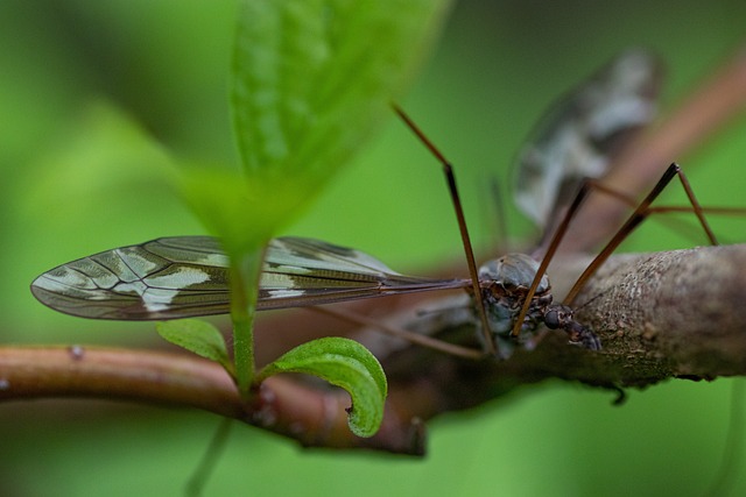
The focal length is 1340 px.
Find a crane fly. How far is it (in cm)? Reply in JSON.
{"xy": [358, 270], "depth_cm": 8.9}
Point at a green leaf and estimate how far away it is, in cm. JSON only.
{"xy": [342, 375], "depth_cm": 7.1}
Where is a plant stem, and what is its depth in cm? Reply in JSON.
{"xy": [244, 314], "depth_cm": 6.9}
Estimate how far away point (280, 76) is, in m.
0.063
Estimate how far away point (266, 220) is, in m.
0.061
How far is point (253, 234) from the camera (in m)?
0.062
